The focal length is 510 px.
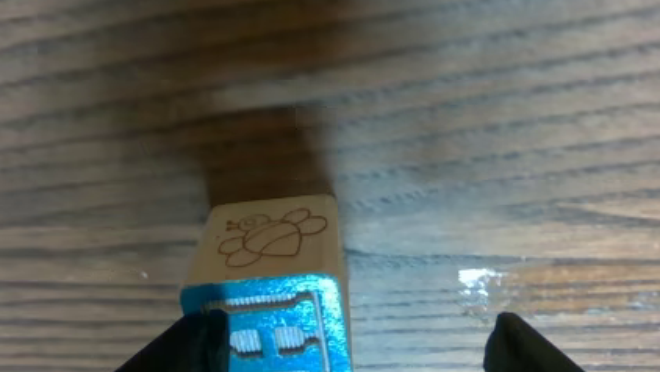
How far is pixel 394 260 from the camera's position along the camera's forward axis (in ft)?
0.417

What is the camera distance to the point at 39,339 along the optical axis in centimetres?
13.9

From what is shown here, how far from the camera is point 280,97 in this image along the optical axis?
109 millimetres

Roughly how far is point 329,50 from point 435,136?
3.0 cm

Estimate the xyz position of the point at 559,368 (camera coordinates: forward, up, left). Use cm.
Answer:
(7.1, -2.5, -3.2)

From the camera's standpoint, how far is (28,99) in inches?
4.33

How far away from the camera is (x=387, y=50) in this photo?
0.105 meters

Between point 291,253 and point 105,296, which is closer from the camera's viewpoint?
point 291,253

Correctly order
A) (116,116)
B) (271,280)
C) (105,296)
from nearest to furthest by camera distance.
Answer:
1. (271,280)
2. (116,116)
3. (105,296)

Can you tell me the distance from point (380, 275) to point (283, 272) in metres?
0.044

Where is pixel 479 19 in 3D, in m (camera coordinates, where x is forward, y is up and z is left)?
(0.102, 0.034, -0.031)

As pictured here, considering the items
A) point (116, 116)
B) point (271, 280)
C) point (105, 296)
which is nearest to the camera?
point (271, 280)

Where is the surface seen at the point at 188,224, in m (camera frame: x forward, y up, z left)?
(0.123, -0.009, 0.034)

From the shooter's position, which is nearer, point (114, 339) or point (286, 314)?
point (286, 314)

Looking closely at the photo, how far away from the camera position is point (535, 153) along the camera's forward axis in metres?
0.115

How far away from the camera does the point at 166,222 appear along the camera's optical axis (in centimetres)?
12.3

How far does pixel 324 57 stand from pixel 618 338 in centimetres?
11.0

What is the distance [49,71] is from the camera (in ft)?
0.352

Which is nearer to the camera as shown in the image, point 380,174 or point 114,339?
point 380,174

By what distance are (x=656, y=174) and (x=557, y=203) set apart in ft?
0.077

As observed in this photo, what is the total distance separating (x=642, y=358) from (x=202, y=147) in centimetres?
13.2

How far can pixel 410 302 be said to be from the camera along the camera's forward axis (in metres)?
0.133
